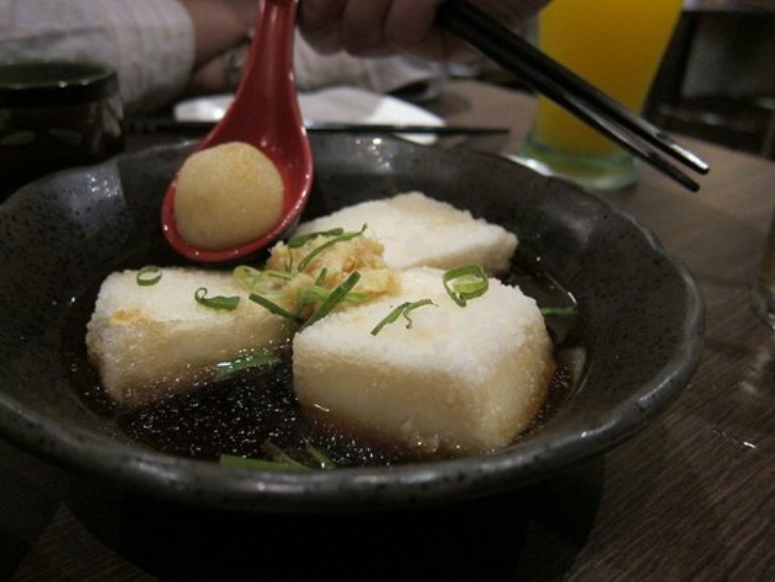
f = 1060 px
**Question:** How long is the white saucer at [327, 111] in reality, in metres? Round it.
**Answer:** approximately 0.14 m

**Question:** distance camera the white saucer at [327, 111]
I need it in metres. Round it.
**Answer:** approximately 0.56 m

